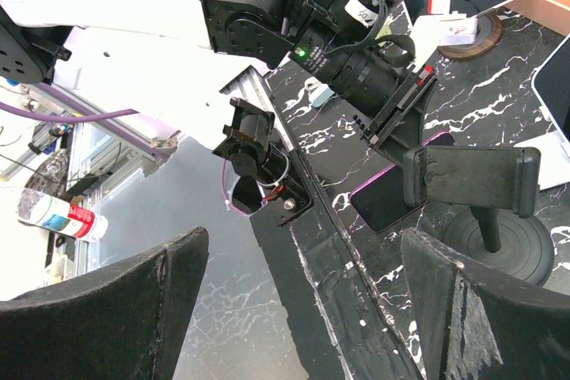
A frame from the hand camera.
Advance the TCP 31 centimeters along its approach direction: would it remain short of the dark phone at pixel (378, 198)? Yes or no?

no

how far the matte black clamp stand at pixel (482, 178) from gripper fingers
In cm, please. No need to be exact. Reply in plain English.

Distance from the fingertips to the matte black clamp stand at pixel (482, 178): 12 centimeters.

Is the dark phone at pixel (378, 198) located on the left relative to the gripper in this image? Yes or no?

no

